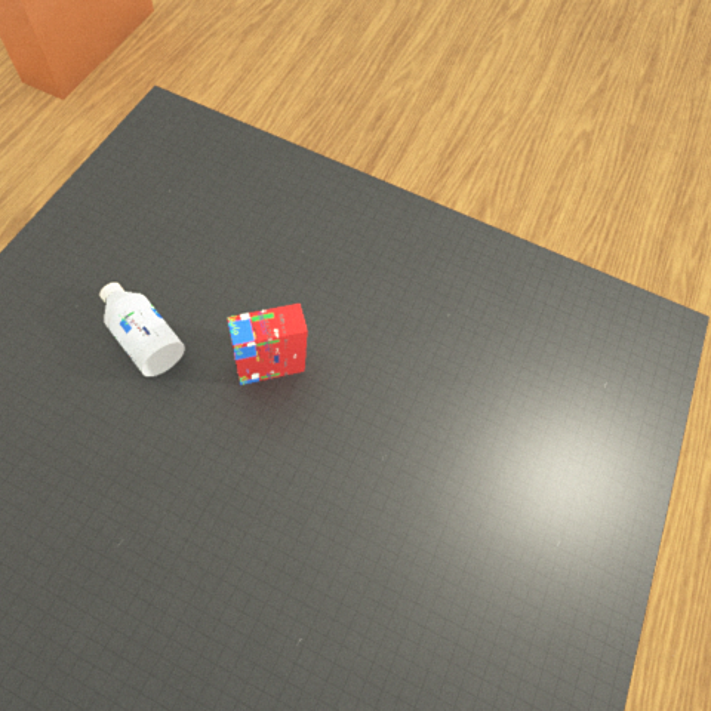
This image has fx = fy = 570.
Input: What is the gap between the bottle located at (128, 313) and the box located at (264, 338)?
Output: 0.066 m
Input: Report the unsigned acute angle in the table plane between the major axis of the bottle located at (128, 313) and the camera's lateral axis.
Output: 49°
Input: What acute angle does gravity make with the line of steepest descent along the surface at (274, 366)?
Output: 0°
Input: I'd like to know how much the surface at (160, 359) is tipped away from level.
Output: 89°
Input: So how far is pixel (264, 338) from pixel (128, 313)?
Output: 0.201 m
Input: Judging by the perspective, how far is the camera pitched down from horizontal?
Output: 64°
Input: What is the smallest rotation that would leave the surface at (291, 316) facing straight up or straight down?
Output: 0°
